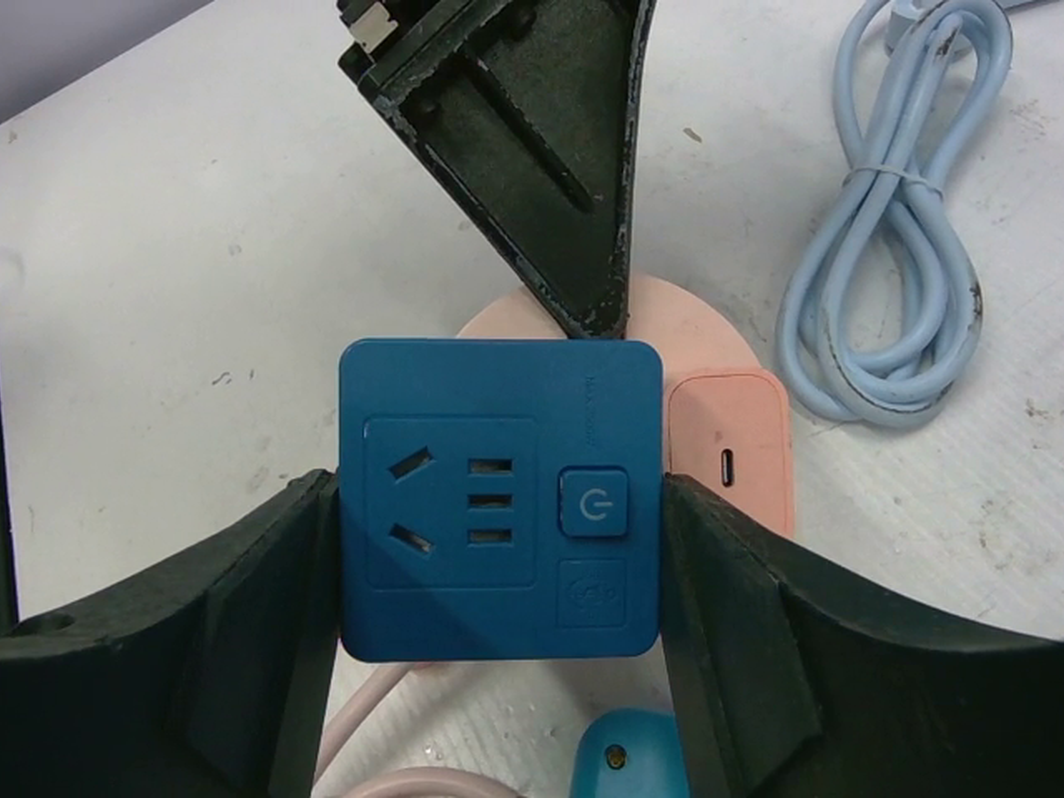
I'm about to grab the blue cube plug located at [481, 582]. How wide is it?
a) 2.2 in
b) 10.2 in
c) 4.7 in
a)
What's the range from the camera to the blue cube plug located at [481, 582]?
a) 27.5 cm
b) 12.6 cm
b)
